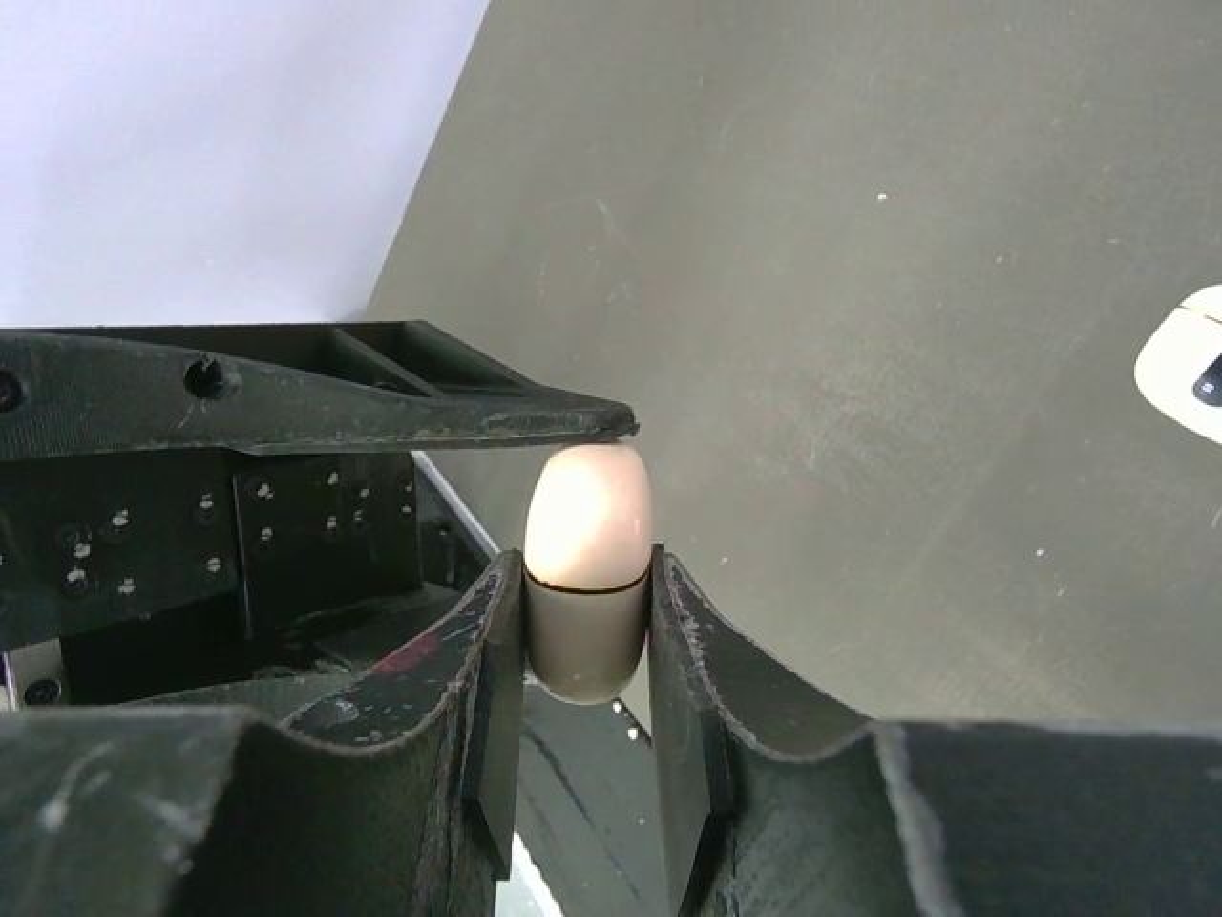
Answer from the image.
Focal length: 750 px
The breadth of the earbud at <587, 553> is about 2 cm.
Measured end to end, the earbud at <587, 553> is approximately 5 cm.
